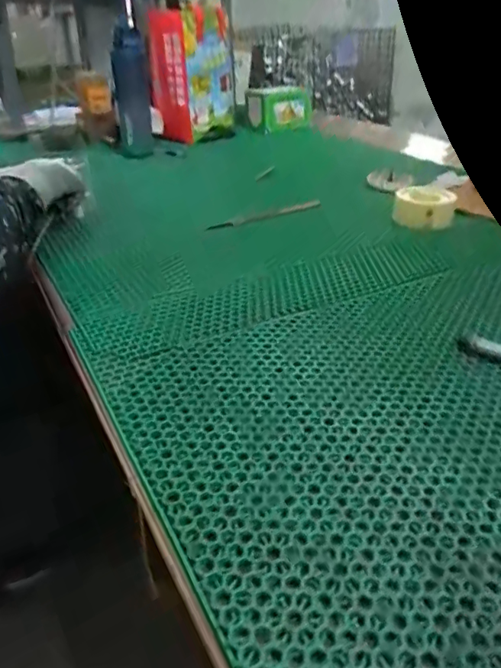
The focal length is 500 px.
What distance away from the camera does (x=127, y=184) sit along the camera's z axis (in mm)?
1194

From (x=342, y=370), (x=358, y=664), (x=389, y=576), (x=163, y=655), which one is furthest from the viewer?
(x=163, y=655)

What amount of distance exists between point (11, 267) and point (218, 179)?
872 mm

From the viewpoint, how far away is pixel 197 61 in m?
1.281

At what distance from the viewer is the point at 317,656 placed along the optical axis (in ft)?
0.893

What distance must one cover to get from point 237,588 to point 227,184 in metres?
1.286

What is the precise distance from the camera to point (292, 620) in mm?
288

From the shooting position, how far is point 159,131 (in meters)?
1.259

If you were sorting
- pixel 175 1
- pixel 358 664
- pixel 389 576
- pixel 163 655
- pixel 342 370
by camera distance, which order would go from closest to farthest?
pixel 358 664 < pixel 389 576 < pixel 342 370 < pixel 163 655 < pixel 175 1

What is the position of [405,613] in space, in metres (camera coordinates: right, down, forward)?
(0.090, 0.162, 0.290)

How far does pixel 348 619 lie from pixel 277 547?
0.196 ft

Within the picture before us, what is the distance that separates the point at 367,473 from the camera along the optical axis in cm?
37.7

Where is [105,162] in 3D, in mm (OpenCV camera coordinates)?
(-325, -383, 1119)

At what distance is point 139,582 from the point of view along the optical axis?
0.710m

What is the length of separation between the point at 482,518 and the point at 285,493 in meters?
0.135

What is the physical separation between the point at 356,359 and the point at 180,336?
0.604ft

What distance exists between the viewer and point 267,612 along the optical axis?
29.1cm

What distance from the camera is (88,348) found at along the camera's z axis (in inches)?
20.31

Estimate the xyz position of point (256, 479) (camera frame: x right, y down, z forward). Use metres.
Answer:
(0.005, 0.108, 0.373)

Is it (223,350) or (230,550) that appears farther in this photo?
(223,350)

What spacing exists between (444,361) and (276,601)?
29.9 centimetres

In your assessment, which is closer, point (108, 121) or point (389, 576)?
point (389, 576)

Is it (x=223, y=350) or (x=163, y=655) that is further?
(x=163, y=655)
